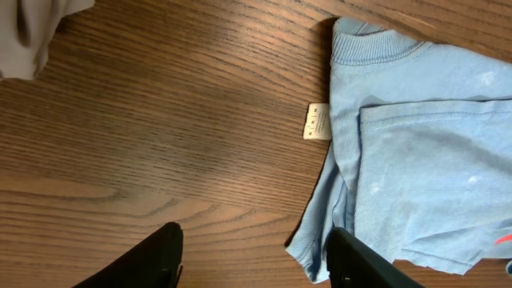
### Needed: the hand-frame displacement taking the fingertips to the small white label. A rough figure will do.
0.04 m right / 0.01 m up / 0.10 m forward

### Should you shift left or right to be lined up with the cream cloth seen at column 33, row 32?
left

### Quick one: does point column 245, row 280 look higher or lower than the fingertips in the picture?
lower

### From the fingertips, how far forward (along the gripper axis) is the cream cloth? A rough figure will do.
approximately 0.04 m

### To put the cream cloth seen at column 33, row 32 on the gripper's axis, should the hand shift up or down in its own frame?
up

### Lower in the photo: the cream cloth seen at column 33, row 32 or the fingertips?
the fingertips

